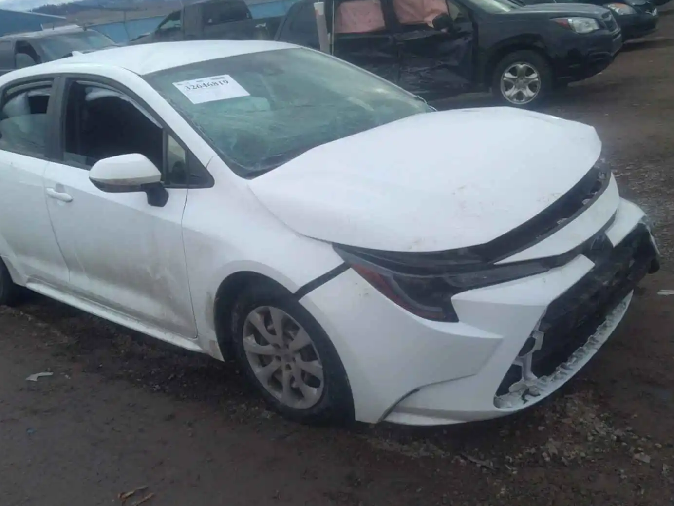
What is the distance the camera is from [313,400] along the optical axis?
346 centimetres

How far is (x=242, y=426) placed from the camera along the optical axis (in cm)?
377

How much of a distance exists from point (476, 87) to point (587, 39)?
59.8 inches

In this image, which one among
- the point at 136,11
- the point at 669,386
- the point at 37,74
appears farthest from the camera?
the point at 136,11

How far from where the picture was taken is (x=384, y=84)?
4.93 m

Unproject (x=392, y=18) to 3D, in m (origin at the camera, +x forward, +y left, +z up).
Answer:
(10.45, -0.74, 3.12)

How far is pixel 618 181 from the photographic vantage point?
6549mm

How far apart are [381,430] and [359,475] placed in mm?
346

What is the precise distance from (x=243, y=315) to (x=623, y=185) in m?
4.09

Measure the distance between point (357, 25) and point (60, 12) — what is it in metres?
25.7

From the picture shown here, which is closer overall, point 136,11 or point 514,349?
point 514,349

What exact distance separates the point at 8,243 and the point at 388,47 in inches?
262

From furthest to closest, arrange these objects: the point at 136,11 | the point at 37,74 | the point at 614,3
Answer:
the point at 136,11 → the point at 614,3 → the point at 37,74

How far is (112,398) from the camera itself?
4.26m

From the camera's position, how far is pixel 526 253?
3049mm

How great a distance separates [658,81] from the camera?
1071 cm

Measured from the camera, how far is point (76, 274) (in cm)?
460

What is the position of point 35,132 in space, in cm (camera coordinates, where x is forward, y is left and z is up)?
(477, 180, 72)

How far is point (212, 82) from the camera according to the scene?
416 centimetres

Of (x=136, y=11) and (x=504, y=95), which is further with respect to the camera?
(x=136, y=11)

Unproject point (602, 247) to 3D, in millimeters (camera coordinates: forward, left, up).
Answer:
(3351, -1158, 25)

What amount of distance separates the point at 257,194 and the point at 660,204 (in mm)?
3679

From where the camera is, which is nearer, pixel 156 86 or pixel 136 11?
pixel 156 86
